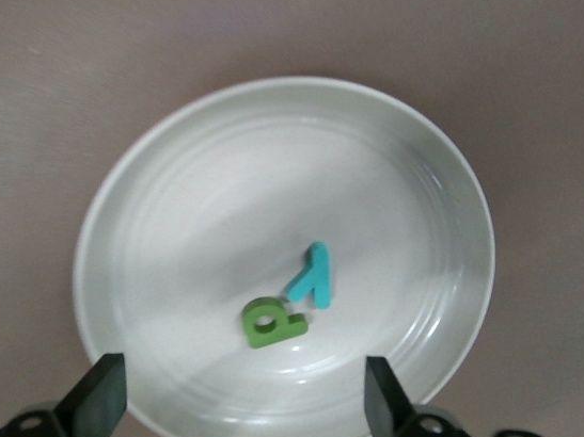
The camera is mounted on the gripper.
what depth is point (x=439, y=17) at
193 mm.
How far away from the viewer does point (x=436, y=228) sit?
212 mm.
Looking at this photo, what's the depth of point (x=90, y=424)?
119 mm.
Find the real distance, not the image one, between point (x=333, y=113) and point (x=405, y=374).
150 mm.
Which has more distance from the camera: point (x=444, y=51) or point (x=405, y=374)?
Point (x=405, y=374).
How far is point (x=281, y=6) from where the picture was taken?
181 mm.
